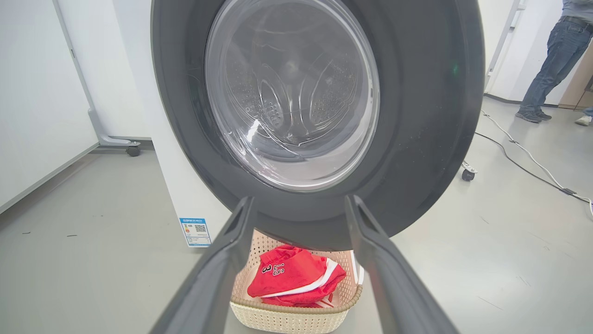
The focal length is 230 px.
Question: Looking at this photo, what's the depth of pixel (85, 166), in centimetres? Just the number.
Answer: 96.7

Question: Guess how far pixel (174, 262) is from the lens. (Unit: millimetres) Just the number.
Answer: 605

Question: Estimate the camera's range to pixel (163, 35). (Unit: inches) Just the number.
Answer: 14.3

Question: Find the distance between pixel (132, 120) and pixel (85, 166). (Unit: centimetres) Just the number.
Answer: 28.6

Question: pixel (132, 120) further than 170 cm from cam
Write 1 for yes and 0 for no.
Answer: 0

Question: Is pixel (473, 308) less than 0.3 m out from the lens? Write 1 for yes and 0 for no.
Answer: 0

